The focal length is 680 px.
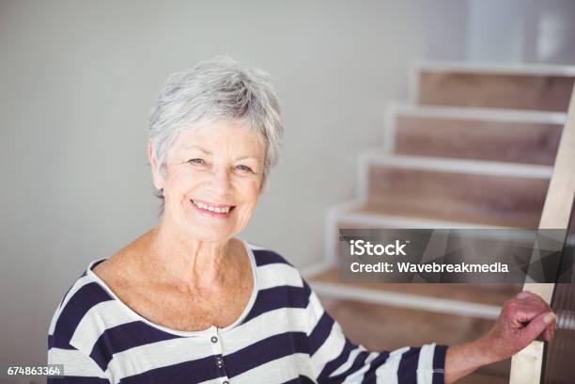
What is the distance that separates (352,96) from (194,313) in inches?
73.1

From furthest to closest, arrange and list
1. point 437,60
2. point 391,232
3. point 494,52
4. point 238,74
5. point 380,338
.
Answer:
point 494,52, point 437,60, point 380,338, point 391,232, point 238,74

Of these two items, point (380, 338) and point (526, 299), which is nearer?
point (526, 299)

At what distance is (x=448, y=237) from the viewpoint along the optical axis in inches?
87.7

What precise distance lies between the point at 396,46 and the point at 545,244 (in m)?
2.15

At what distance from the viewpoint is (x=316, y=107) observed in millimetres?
2654

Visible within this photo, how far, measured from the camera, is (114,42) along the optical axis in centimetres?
166

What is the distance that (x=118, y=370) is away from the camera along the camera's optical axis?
44.4 inches

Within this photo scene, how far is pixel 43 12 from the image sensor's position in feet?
4.77

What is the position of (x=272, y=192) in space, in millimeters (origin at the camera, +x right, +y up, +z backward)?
(-52, -2, -2443)

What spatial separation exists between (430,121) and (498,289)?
2.90 feet

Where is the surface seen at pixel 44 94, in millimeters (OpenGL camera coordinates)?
(-527, 211, -1476)

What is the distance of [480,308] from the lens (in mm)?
2320

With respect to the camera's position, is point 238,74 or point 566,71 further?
point 566,71

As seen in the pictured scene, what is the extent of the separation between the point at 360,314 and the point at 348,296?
10 centimetres

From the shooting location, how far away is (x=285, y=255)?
2578 millimetres

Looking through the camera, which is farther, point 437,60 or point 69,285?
point 437,60

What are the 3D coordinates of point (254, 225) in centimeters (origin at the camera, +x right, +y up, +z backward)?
(-11, -11, -234)

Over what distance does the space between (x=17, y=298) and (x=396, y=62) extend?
2328 mm

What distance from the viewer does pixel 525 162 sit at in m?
2.83

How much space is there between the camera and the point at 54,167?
5.03ft

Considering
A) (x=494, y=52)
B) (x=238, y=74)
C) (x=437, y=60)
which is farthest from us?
(x=494, y=52)

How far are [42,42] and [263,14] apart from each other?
0.98m
